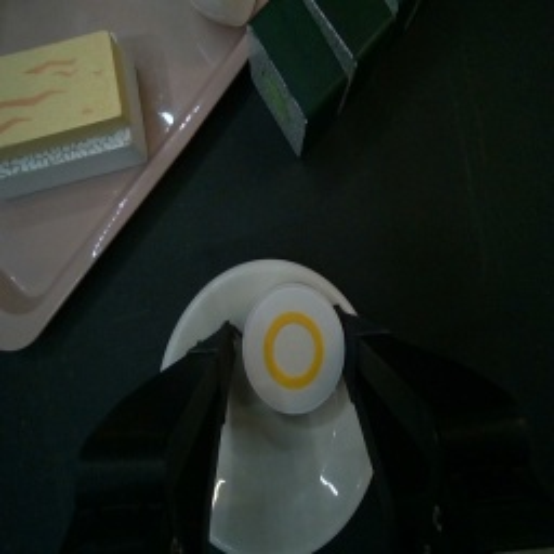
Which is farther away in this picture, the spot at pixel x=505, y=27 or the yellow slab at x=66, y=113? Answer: The spot at pixel x=505, y=27.
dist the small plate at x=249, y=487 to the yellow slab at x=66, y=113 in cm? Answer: 12.3 centimetres.
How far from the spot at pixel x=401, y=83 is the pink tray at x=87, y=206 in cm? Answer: 14.2 centimetres.
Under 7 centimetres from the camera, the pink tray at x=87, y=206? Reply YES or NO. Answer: NO.
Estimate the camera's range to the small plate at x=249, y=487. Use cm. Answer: 13.4 centimetres.
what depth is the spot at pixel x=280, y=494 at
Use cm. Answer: 13.4 centimetres.
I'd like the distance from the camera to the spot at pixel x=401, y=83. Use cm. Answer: 14.7 centimetres.
